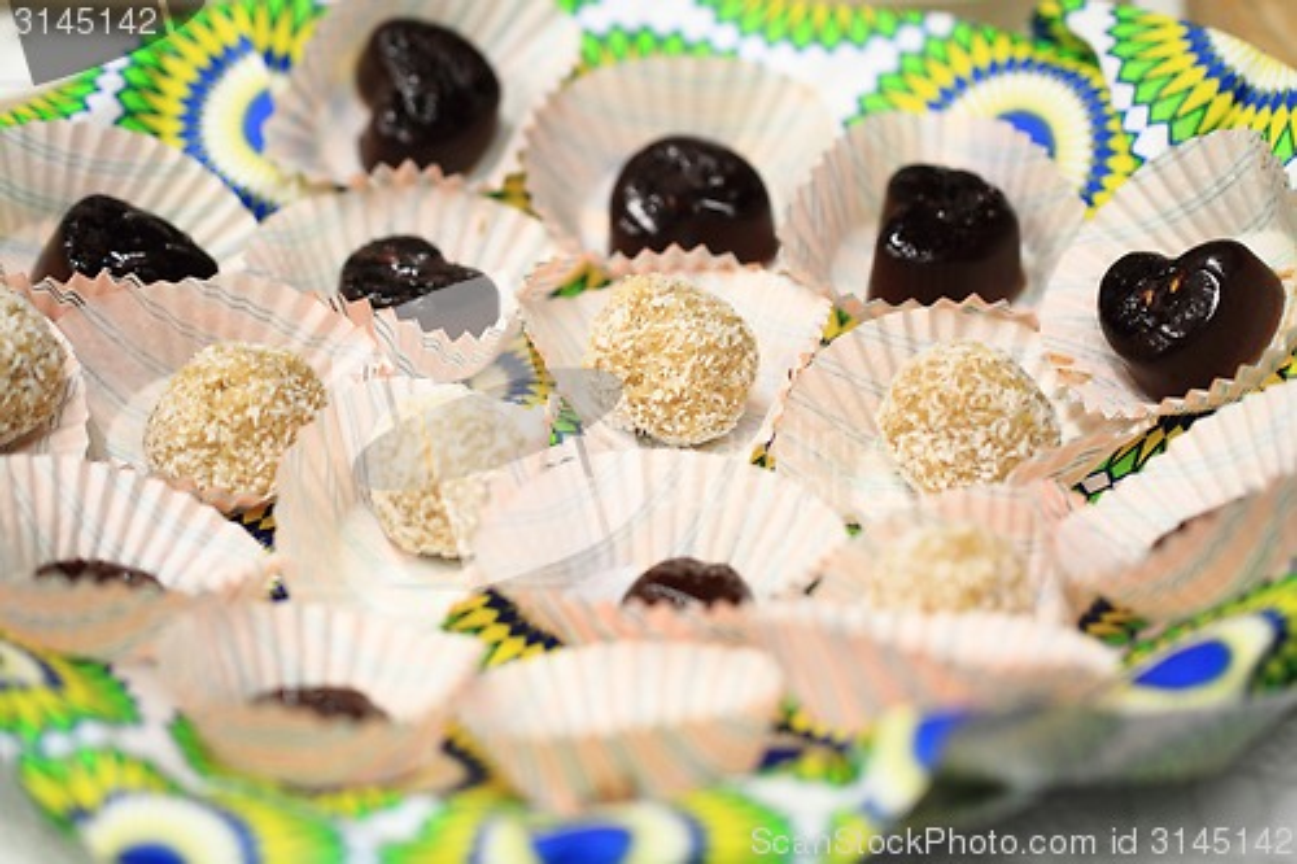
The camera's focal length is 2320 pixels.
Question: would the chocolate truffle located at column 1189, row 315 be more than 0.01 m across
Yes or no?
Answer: Yes.

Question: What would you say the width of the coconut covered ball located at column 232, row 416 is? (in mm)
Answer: 31 mm.

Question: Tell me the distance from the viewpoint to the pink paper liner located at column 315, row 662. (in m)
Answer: 0.342 m.

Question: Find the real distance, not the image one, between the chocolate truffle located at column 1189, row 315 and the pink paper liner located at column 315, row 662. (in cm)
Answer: 16.0 cm.

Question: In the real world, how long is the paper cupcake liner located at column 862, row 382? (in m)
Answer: 0.062 m.

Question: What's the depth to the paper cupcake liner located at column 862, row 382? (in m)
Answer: 0.403 m.

